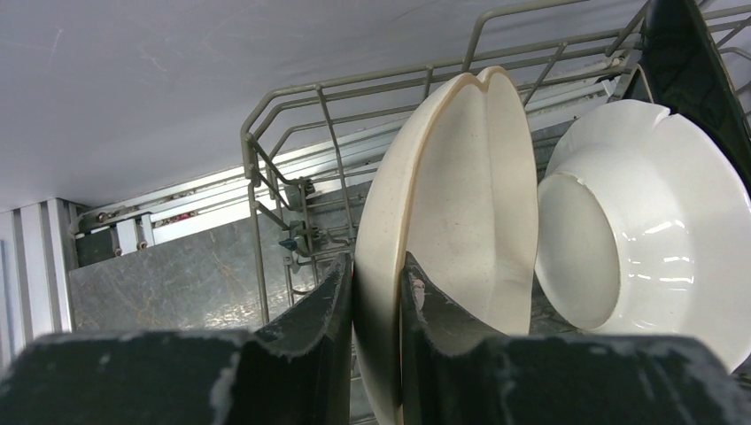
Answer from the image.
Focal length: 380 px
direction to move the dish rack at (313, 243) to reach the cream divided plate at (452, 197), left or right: right
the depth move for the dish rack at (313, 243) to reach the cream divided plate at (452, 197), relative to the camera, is closer
